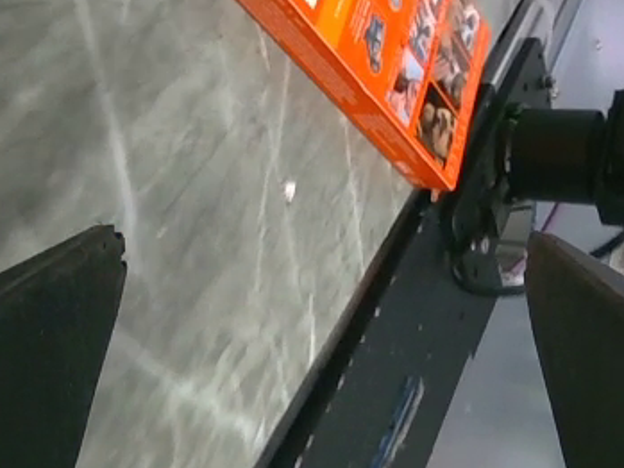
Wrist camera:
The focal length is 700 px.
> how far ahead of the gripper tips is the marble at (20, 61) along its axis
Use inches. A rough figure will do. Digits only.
2
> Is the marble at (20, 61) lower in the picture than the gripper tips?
no
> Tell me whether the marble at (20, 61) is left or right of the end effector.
left
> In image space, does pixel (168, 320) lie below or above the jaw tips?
below
